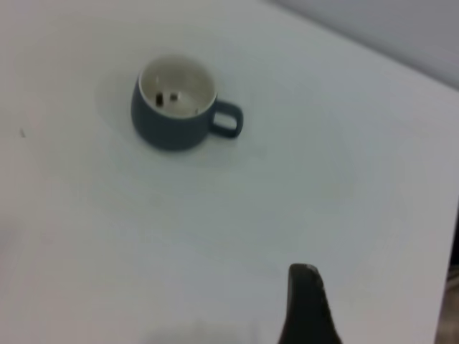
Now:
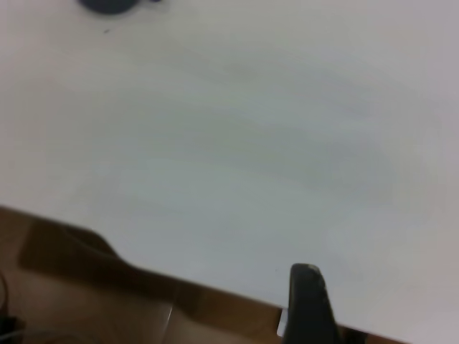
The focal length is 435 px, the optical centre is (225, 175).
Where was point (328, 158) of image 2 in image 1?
[240, 324]
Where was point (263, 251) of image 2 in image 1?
out of view
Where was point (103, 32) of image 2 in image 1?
[23, 135]
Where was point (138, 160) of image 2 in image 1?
[29, 299]
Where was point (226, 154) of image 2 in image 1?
[132, 305]
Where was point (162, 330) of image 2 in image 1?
out of view
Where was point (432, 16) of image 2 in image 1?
[368, 180]
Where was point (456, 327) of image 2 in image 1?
out of view
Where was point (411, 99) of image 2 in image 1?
[332, 269]
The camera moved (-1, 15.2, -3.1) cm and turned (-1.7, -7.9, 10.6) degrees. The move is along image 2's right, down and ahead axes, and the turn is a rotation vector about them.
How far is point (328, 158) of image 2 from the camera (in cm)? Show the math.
Same point in image 1: (240, 324)
Lens distortion: small
With the camera's turn undone = (240, 324) rotated by (1.7, 7.9, -10.6) degrees = (326, 301)
Parallax in y = 301 - 158 = 143 px
Pixels from centre = 301 - 175 = 126 px
Depth = (focal length * move down - pixels from centre * move ahead) / parallax = (435 * 15.2 - 126 * (-3.1)) / 143 = (6612 - (-390.6)) / 143 = 7002.6 / 143 = 49.0 cm
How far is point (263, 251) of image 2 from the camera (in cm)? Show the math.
Same point in image 1: out of view, so can't triangulate
Depth by eye ≈ 45.0 cm
